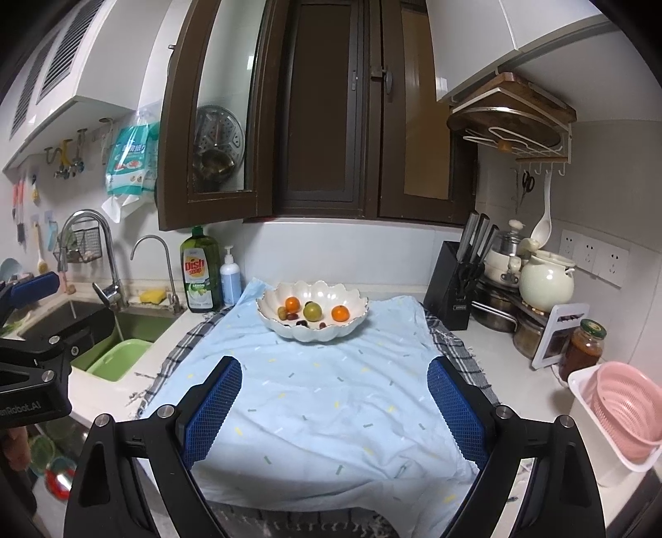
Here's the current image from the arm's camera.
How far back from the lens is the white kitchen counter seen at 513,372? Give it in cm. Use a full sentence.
From the viewpoint of this photo, the white kitchen counter seen at 513,372 is 45.9 cm away.
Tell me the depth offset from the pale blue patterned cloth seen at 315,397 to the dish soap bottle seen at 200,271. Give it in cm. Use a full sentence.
Seen from the camera, the dish soap bottle seen at 200,271 lies further off than the pale blue patterned cloth seen at 315,397 by about 23.1 cm.
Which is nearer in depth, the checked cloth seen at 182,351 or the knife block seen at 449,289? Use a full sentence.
Between the checked cloth seen at 182,351 and the knife block seen at 449,289, the one closer to the camera is the checked cloth.
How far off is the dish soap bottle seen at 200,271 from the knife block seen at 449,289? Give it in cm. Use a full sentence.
Going straight from the knife block seen at 449,289 to the dish soap bottle seen at 200,271 covers 68.2 cm.
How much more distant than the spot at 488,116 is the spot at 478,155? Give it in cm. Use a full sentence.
From the camera, the spot at 478,155 is more distant than the spot at 488,116 by 31.5 cm.
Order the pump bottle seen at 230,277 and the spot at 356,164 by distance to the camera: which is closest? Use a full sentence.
Of the spot at 356,164 and the pump bottle seen at 230,277, the one nearer the lens is the pump bottle seen at 230,277.
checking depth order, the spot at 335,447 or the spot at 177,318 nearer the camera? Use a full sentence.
Of the spot at 335,447 and the spot at 177,318, the camera is closer to the spot at 335,447.
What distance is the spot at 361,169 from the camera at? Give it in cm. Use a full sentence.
The spot at 361,169 has a depth from the camera of 80.3 cm.
